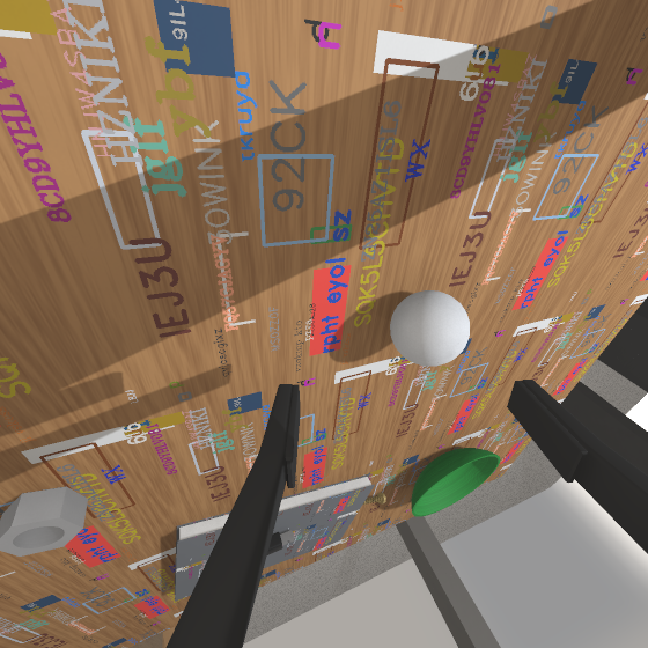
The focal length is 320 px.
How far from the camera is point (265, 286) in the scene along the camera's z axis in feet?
0.488

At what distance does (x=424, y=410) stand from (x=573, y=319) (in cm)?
16.2

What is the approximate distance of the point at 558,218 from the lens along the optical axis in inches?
7.86

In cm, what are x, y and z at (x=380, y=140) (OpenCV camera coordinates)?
(2.3, -7.4, 12.9)

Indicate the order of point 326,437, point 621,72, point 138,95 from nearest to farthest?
point 138,95 < point 621,72 < point 326,437

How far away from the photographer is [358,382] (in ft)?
0.731

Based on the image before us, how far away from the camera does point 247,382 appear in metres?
0.181

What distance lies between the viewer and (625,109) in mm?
168

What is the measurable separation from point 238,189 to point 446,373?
21.5cm

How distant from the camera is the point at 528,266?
0.716 ft

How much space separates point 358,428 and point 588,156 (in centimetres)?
23.2

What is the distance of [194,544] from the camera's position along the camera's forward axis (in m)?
0.248

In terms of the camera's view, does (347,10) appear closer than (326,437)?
Yes

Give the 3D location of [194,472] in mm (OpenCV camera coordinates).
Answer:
(-87, 100, 213)

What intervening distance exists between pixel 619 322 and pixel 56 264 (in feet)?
1.540

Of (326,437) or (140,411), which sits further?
(326,437)

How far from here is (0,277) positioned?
108 millimetres

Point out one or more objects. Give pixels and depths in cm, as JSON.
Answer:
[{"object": "bolt", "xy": [377, 498], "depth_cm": 36.0}, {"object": "plug", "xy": [280, 540], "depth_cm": 28.8}, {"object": "bowl", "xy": [454, 481], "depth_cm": 41.3}, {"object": "ball", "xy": [429, 328], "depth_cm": 16.0}, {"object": "nut", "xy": [38, 514], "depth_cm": 16.2}, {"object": "book", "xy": [296, 514], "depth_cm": 28.7}]
